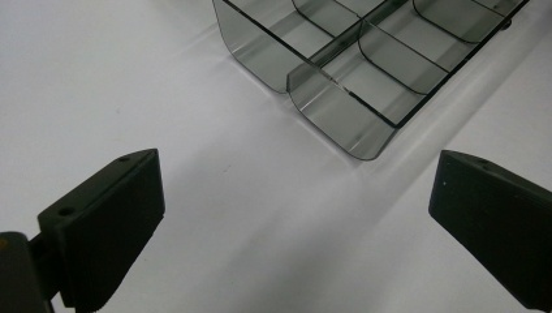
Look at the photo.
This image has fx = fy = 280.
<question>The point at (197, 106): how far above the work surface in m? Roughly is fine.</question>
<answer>approximately 0.00 m</answer>
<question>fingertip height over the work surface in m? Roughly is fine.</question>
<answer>approximately 0.04 m</answer>
